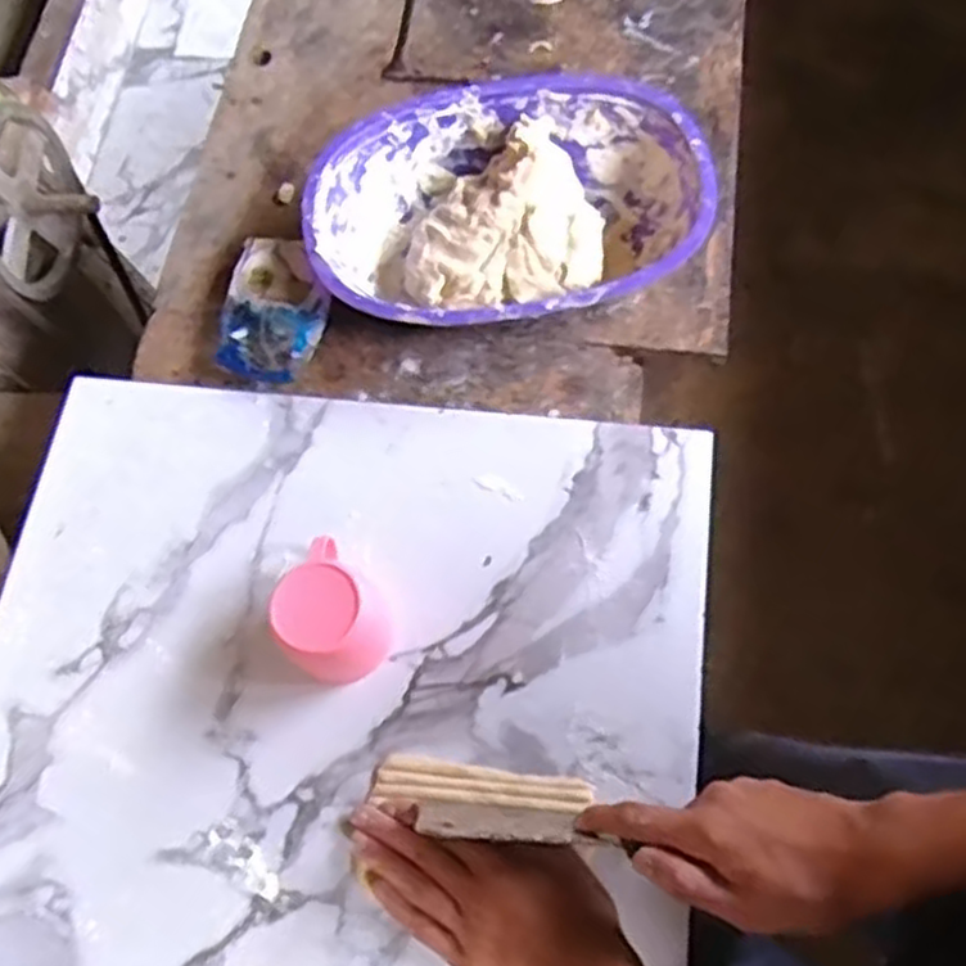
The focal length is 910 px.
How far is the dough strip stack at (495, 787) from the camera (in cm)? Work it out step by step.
Edge pixels: (371, 778), (593, 789)
Real span ≈ 14.0 cm
Span in pixels = √((593 − 371)² + (789 − 778)²) = 222 px
Distance from the camera = focal length × real span / span in pixels = 910 × 14.0 / 222 = 57.4 cm
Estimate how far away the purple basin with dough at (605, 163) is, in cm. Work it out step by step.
Edge pixels: (301, 241), (716, 170)
Real span ≈ 33.5 cm
Span in pixels = √((716 − 301)² + (241 − 170)²) = 421 px
Distance from the camera = focal length × real span / span in pixels = 910 × 33.5 / 421 = 72.4 cm
